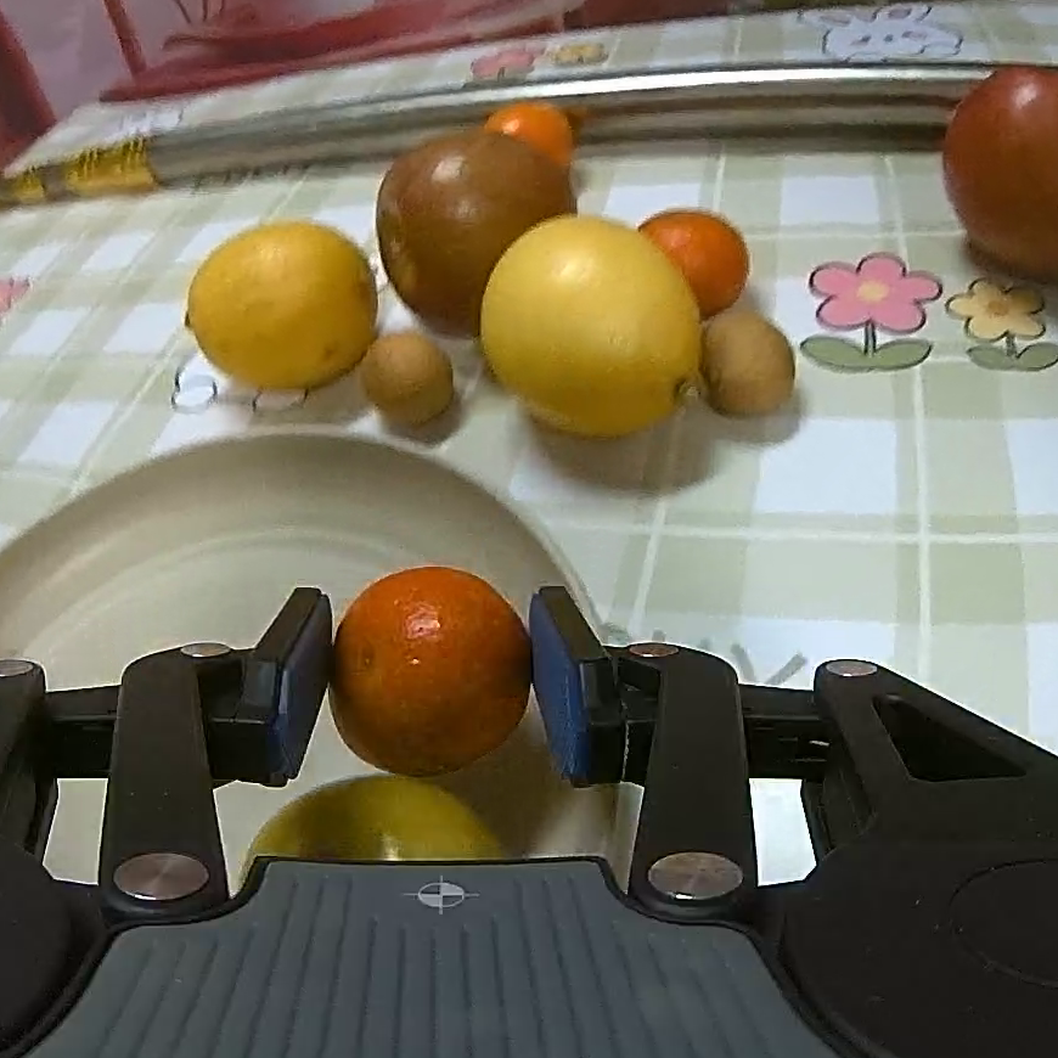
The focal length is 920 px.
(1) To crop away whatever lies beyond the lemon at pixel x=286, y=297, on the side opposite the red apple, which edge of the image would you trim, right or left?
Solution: left
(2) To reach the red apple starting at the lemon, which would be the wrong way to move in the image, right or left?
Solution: left
